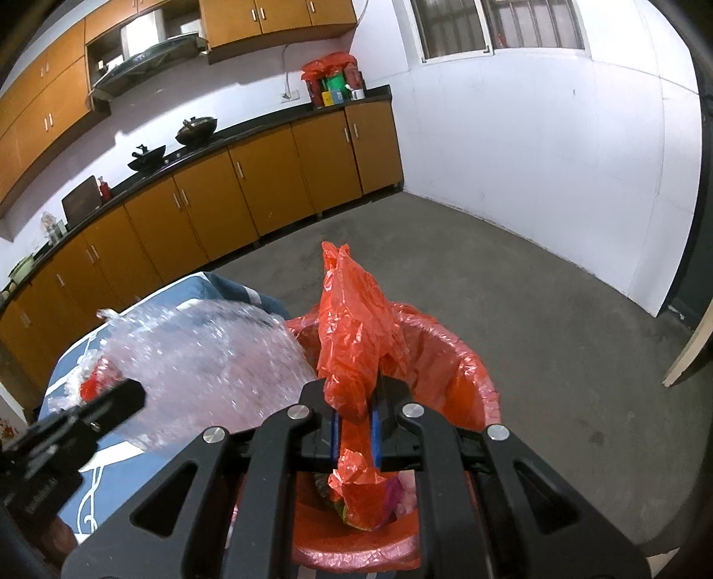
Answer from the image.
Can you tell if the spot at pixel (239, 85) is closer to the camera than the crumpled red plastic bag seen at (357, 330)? nope
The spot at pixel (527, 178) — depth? 1.05 meters
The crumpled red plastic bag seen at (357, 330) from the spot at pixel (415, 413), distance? 0.03 meters
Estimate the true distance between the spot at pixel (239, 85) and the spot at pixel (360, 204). 1.39 meters
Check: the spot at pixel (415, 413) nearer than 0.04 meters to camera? nope
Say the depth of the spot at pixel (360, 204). 1.98 meters
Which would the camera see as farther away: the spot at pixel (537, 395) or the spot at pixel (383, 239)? the spot at pixel (383, 239)
